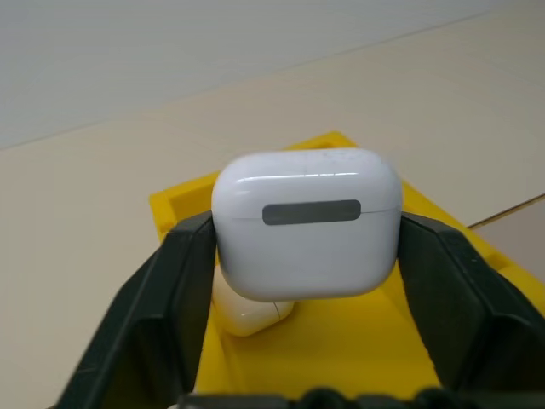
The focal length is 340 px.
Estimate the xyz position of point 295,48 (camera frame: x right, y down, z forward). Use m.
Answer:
(0.033, -0.234, 0.498)

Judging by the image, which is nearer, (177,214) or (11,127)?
(177,214)

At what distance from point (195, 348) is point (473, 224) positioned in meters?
0.223

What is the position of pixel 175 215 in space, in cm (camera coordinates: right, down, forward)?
(-5.1, 0.5, 17.5)

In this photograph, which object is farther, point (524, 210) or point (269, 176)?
point (524, 210)

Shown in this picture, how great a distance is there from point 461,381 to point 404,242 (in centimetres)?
3.5

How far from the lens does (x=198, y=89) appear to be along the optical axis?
0.478 m

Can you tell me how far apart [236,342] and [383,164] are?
0.424 ft

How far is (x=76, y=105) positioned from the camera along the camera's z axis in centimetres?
43.6

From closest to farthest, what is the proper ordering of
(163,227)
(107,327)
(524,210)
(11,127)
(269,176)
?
(107,327) < (269,176) < (163,227) < (524,210) < (11,127)

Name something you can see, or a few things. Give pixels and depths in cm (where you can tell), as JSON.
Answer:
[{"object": "bin", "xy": [358, 342]}, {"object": "white case", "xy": [306, 223], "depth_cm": 8.8}]

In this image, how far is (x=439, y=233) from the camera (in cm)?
7.7

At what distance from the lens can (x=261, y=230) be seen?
0.088 m

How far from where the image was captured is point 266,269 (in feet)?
0.300

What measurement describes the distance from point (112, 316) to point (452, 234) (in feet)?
0.242

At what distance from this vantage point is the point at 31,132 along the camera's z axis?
43.3 cm

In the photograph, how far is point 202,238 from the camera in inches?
3.32

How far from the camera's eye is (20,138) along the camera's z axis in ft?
1.422
